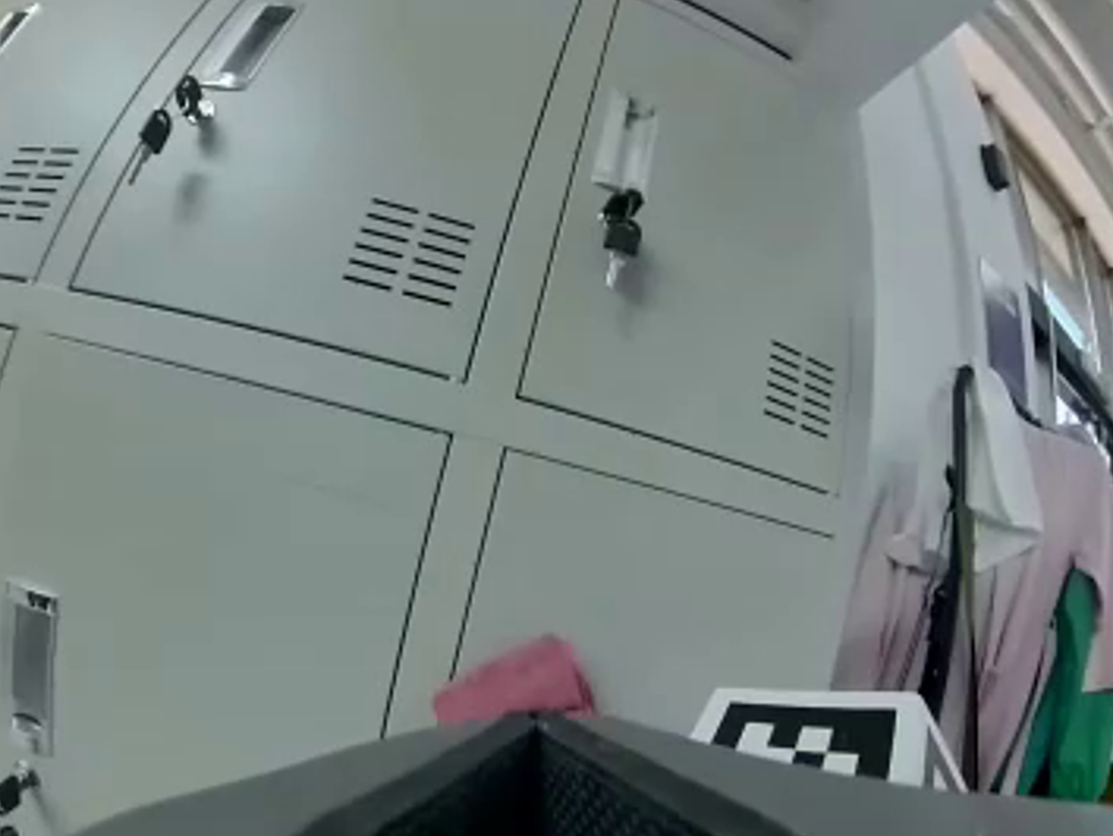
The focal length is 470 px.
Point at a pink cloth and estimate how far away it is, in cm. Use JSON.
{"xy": [539, 674], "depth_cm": 23.5}
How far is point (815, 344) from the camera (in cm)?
33.3
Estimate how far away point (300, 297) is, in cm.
24.9
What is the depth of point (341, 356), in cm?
25.3
